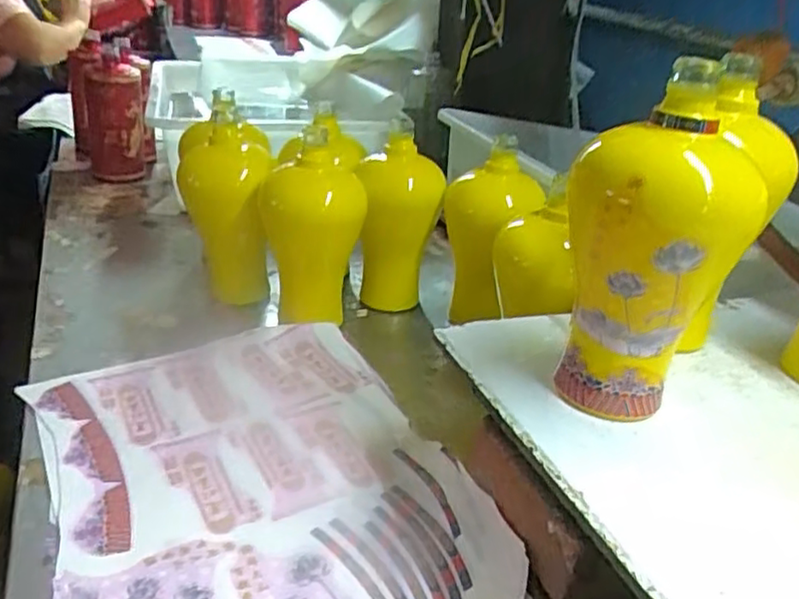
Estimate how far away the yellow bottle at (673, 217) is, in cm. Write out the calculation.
Endpoints: (717, 94), (553, 381)
Actual size ≈ 20.1 cm
Size in the image = √((717 − 553)² + (381 − 94)²) = 331 px
Focal length ≈ 670 px
Depth = focal length × actual size ÷ size in the image = 670 × 20.1 ÷ 331 = 40.7 cm
